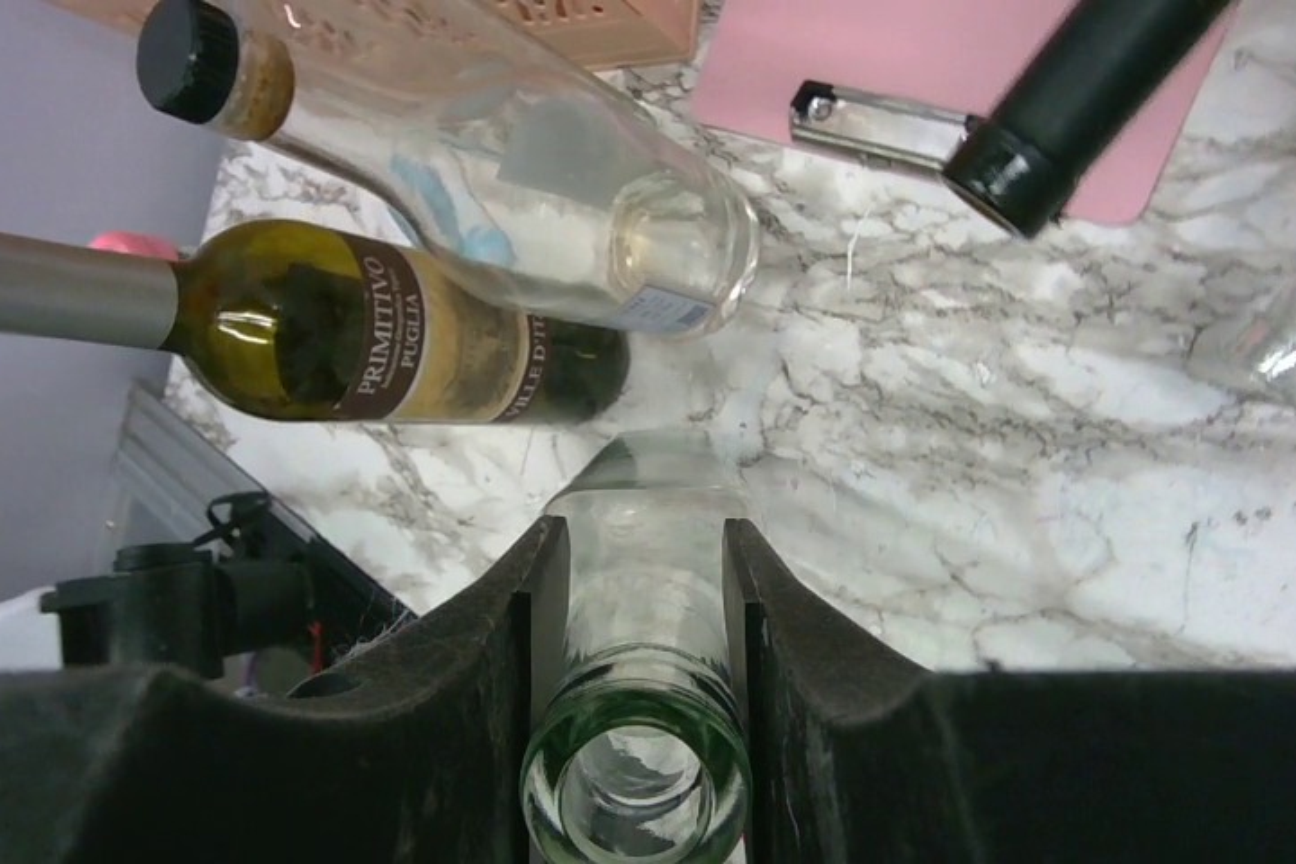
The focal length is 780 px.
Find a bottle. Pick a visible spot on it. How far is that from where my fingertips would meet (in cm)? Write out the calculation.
Where the fingertips would meet: at (651, 536), depth ≈ 14.9 cm
Bottle: at (317, 323), depth ≈ 26.4 cm
Forward = object depth − fingertip depth = 26.4 − 14.9 = 11.5 cm
Right of the fingertips ≈ -11.8 cm
Down from the fingertips ≈ -5.8 cm
Straight-line distance = √(forward² + right² + down²) = √(11.5² + (-11.8)² + (-5.8)²) = 17.5 cm
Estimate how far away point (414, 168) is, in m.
0.24
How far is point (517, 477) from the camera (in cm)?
46.4
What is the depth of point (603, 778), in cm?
10.4
